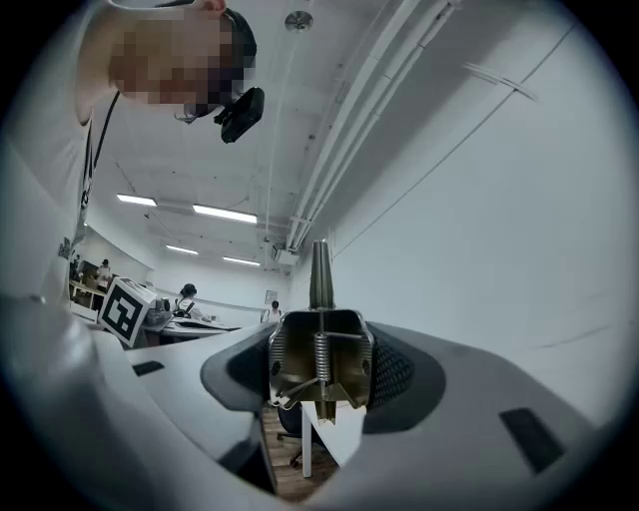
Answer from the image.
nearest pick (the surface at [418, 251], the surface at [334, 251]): The surface at [418, 251]
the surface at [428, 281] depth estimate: 2.5 feet
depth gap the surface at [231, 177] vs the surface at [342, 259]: 2.4 feet
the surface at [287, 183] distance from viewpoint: 9.2 feet
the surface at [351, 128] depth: 3.5 feet
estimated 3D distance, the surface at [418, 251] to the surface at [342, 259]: 3.7 feet
